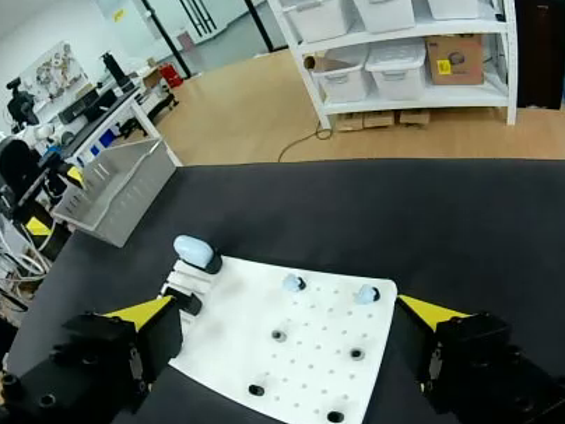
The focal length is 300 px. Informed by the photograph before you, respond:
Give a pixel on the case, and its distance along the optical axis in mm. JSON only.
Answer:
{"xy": [195, 251], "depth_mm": 329}

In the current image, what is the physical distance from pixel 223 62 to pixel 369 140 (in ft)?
10.40

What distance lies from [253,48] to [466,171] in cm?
388.2

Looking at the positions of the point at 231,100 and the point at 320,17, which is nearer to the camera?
the point at 320,17

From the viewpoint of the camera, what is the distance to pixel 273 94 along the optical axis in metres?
2.50

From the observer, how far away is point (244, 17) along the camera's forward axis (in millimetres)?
3165

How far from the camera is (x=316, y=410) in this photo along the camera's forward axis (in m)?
0.22

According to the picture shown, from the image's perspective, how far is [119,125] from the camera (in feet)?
11.81

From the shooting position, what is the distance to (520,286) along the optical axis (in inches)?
8.12

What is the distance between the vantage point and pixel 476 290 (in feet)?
0.75

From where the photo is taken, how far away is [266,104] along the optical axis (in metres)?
2.44

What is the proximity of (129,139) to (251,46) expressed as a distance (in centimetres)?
206.1

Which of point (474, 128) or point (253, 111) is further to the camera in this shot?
point (253, 111)

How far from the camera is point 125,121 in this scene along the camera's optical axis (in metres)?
3.62

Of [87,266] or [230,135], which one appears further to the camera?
[230,135]

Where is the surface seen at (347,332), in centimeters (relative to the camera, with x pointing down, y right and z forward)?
(11.3, 5.9, 25.5)

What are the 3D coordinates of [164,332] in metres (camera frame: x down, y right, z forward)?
(0.043, -0.042, 0.093)

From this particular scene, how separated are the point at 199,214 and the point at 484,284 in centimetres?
41.7
